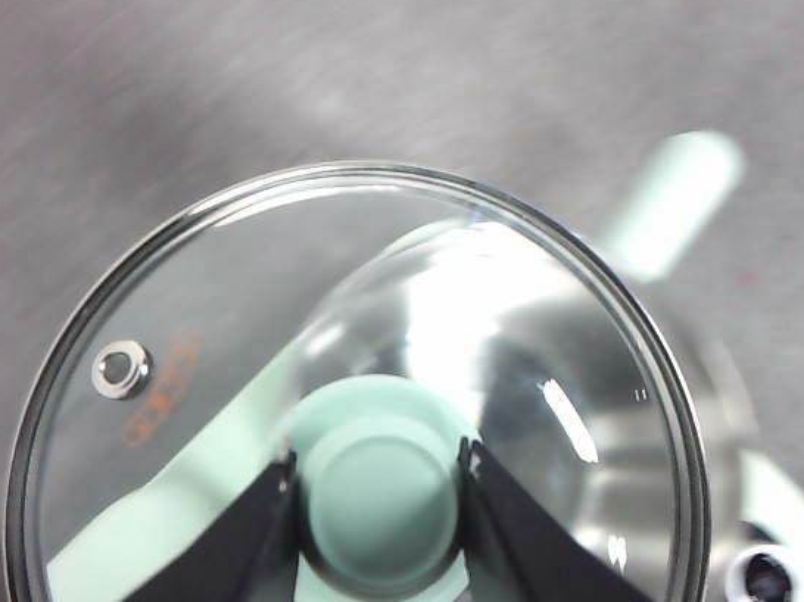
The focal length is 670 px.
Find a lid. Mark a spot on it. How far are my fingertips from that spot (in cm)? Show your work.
Where the fingertips would meet: at (386, 468), depth ≈ 12.3 cm
Lid: at (361, 315), depth ≈ 17.6 cm
Forward = object depth - fingertip depth = 17.6 - 12.3 = 5.3 cm
Right of the fingertips ≈ -0.6 cm
Down from the fingertips ≈ -2.8 cm
Distance = √(forward² + right² + down²) = √(5.3² + (-0.6)² + (-2.8)²) = 6.0 cm
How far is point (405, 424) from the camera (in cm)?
10.8
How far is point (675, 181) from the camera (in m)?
0.27
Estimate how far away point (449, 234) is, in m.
0.18
